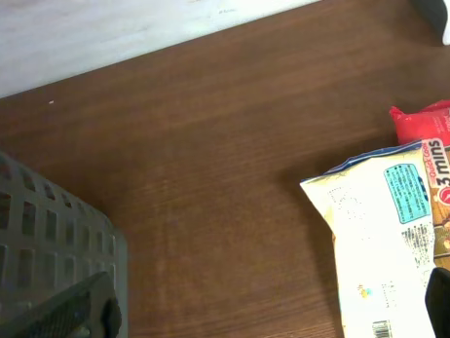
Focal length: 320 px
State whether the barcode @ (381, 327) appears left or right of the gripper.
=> right
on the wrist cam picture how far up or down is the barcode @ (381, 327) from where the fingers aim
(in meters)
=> down: 0.193
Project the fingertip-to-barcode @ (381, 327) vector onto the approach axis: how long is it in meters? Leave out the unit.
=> 0.138
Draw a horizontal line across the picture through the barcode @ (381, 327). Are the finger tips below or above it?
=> above
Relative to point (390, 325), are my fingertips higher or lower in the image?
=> higher
